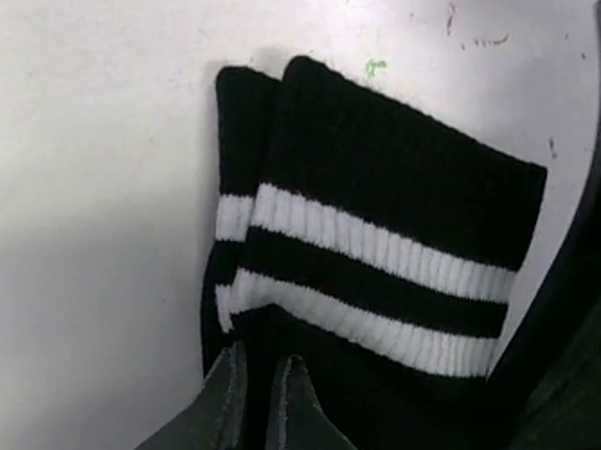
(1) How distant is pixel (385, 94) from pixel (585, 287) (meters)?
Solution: 0.069m
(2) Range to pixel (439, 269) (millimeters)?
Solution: 165mm
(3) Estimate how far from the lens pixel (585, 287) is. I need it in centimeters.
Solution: 15.8cm
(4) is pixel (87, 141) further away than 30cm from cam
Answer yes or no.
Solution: no
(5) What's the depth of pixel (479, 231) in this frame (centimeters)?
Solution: 17.2cm
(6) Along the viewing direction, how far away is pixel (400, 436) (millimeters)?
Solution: 157mm
